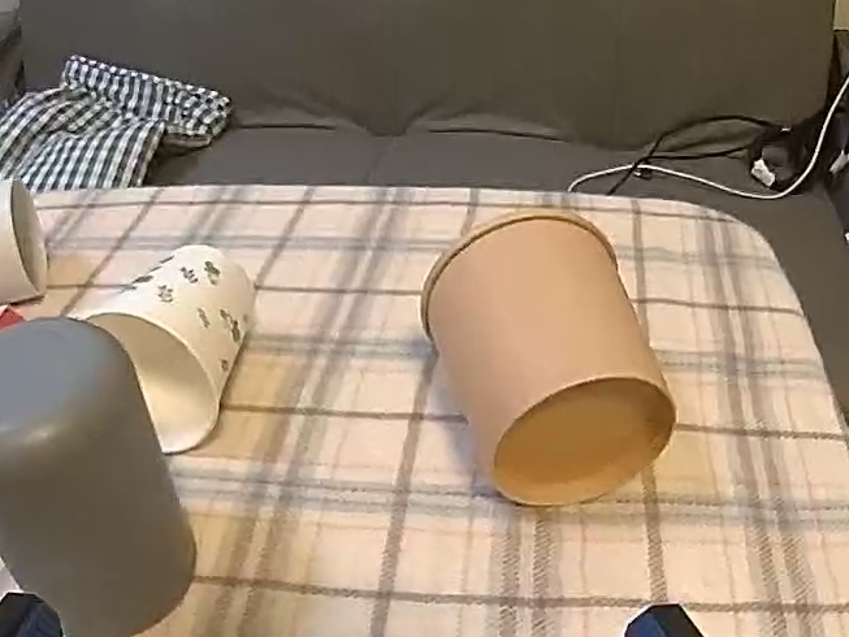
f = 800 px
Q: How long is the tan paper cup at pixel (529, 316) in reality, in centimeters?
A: Roughly 11.5 cm.
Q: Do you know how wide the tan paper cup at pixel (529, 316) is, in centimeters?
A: That'd be about 7.3 cm.
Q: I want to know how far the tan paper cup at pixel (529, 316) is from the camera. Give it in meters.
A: The camera is 0.280 m from the tan paper cup at pixel (529, 316).
